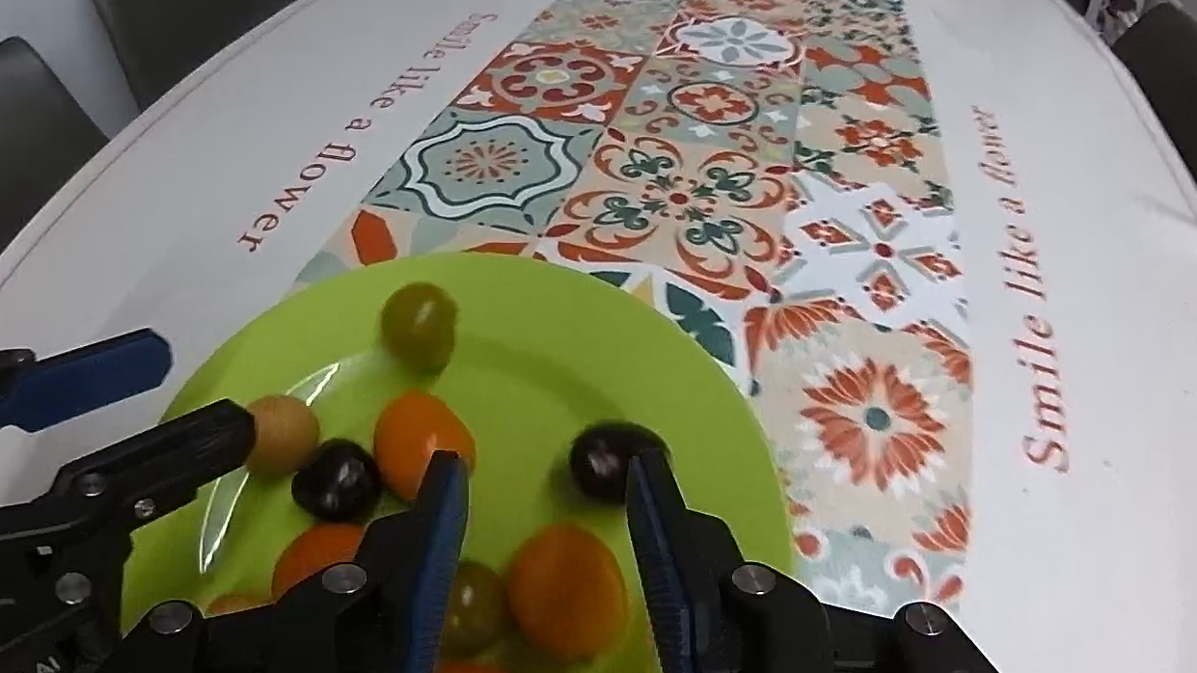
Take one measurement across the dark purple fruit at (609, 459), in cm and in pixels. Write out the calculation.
Real span ≈ 2.5 cm
Edges: (582, 490), (640, 426)
Span in pixels = √((640 - 582)² + (490 - 426)²) = 86 px
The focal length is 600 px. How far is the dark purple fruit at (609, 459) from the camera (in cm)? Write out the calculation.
Distance = focal length · real span / span in pixels = 600 · 2.5 / 86 = 17.4 cm
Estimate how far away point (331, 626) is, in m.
0.066
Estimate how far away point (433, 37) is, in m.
0.408
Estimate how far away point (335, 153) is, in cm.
31.9
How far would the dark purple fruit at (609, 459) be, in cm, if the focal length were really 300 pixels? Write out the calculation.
Distance = focal length · real span / span in pixels = 300 · 2.5 / 86 = 8.7 cm
